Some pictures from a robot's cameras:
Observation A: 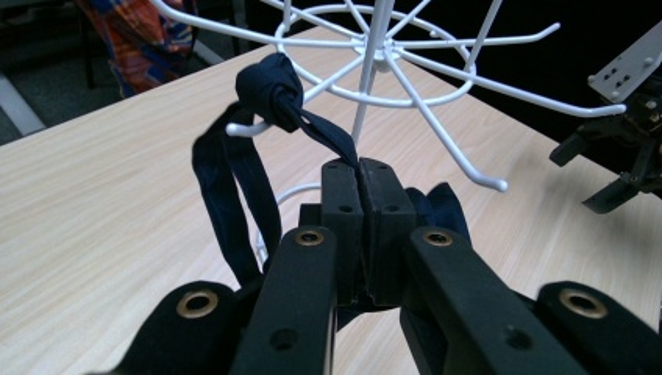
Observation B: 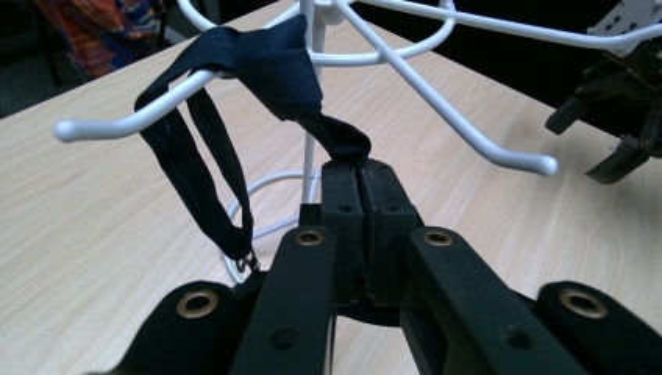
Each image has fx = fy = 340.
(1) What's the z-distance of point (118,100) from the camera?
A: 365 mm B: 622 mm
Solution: A
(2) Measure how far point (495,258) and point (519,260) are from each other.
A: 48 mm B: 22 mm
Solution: B
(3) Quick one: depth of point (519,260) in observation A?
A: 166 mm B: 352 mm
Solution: B
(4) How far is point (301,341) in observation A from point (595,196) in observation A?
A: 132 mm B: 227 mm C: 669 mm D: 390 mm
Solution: D
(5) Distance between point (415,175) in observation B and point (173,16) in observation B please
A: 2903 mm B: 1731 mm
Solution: B
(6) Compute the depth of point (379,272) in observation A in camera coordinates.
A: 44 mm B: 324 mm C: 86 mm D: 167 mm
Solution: C
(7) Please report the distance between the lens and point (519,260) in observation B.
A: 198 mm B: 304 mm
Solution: B
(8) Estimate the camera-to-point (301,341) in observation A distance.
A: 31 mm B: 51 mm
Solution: B
